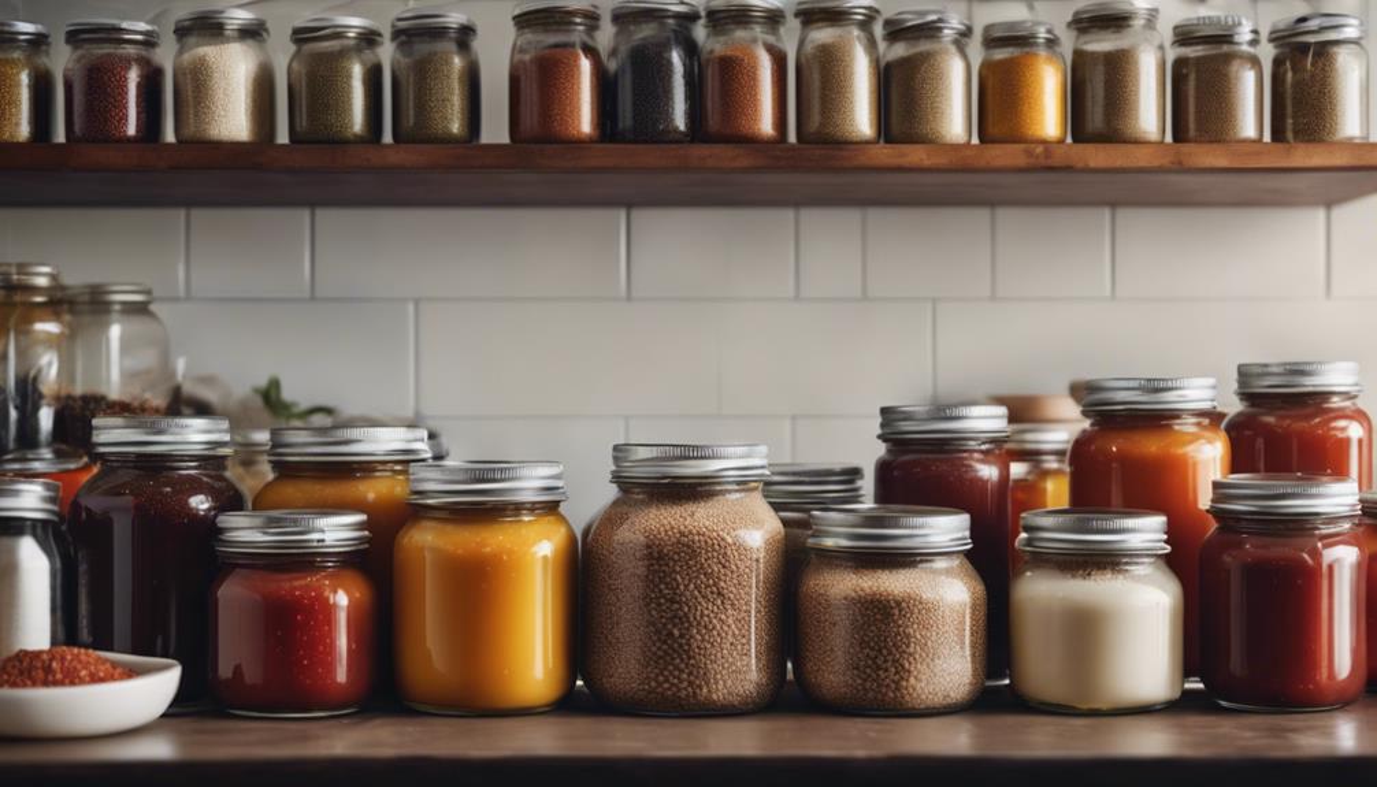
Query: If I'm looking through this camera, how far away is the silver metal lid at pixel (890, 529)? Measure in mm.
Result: 1033 mm
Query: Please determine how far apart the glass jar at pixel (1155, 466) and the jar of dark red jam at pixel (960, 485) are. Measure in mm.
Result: 99 mm
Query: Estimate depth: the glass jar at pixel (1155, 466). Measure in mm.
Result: 1114 mm
